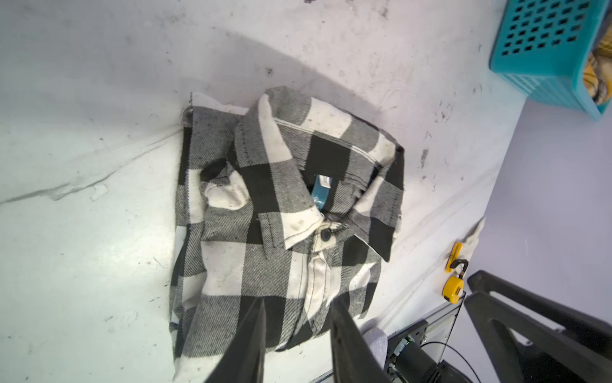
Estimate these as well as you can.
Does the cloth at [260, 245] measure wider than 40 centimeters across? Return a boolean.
false
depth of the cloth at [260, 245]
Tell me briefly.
About 15.9 centimeters.
